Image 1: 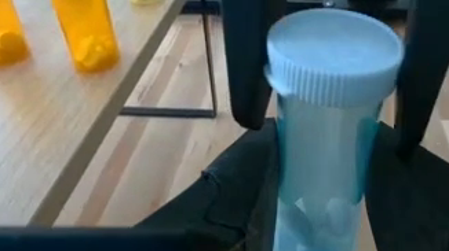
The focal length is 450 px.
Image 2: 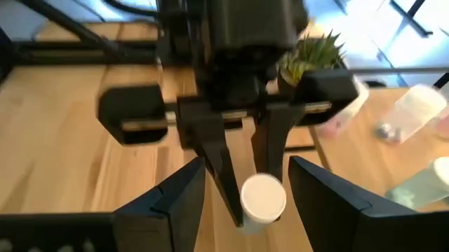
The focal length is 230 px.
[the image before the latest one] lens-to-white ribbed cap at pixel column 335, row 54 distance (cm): 8
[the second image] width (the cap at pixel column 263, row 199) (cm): 3
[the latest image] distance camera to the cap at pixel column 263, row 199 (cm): 13
